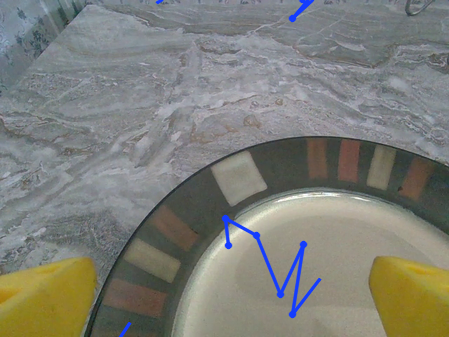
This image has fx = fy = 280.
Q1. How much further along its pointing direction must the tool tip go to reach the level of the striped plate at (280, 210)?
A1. 0.064m

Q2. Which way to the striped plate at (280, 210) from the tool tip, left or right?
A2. Right

